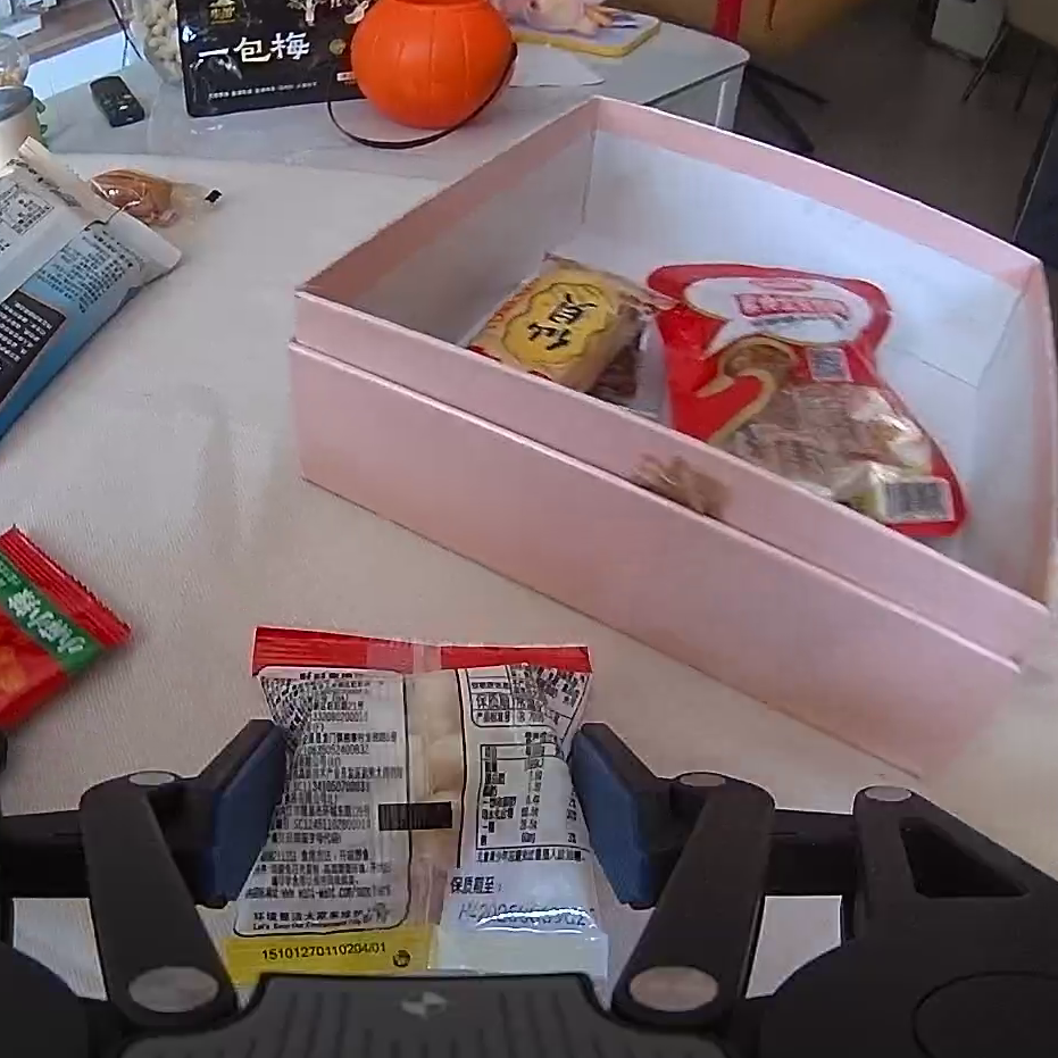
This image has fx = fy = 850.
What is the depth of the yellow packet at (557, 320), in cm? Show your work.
True span ≈ 4.6 cm
Edges: (501, 303), (635, 344)
Span in the image = √((635 − 501)² + (344 − 303)²) = 140 px
Distance = focal length × true span / span in the image = 850 × 4.6 / 140 = 27.9 cm
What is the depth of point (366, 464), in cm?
22.8
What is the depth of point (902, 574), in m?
0.154
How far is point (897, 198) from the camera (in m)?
0.264
